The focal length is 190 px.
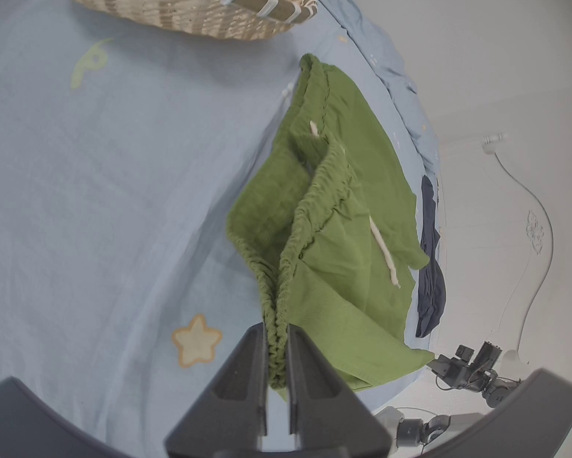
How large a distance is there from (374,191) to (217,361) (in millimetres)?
252

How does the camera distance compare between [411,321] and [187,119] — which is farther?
[411,321]

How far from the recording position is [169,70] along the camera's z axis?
0.10 m

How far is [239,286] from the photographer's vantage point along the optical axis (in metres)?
0.13

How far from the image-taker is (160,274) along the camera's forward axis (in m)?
0.10

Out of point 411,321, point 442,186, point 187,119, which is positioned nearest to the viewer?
point 187,119

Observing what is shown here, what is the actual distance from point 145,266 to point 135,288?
0.01 meters

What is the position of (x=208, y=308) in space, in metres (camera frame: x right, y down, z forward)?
(-0.050, 0.052, 0.114)

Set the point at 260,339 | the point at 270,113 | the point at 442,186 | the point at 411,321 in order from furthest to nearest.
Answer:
the point at 442,186 > the point at 411,321 > the point at 270,113 > the point at 260,339

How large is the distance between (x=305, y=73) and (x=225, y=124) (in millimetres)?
141

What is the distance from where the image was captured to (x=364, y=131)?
24.6 centimetres

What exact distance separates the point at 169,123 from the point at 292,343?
0.476ft

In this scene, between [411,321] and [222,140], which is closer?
[222,140]

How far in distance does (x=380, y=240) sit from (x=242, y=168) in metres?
0.20

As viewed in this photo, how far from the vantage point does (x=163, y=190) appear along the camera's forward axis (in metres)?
0.10

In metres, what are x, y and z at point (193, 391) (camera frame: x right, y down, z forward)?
(-0.061, 0.111, 0.097)

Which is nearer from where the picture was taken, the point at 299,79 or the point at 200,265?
the point at 200,265

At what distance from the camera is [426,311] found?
20.07 inches

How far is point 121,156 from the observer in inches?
3.30

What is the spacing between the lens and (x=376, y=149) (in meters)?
0.26

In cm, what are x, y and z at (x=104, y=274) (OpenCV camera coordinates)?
(-9.6, 2.5, 7.5)

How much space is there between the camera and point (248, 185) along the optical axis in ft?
0.43

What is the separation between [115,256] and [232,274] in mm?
75
